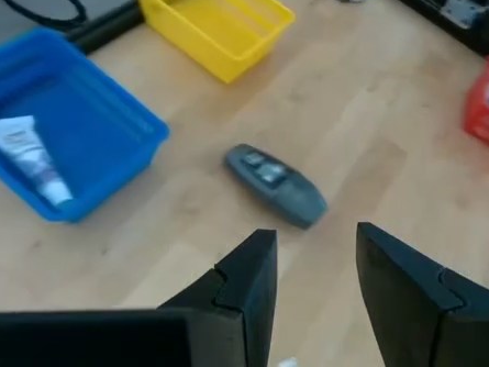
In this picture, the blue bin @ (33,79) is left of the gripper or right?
left
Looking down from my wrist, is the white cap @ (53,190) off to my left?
yes
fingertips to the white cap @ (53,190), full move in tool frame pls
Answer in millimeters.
left: 196 mm, then down: 56 mm, then forward: 167 mm
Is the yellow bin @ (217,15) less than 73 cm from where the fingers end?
yes
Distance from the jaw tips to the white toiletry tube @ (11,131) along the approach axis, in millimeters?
roughly 199 mm
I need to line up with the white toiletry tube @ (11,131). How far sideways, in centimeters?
left: 24.3 cm
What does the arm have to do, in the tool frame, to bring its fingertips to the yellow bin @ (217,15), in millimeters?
left: 95 mm, then up: 90 mm, then forward: 398 mm
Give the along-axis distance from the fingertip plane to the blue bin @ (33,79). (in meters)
roughly 0.241 m
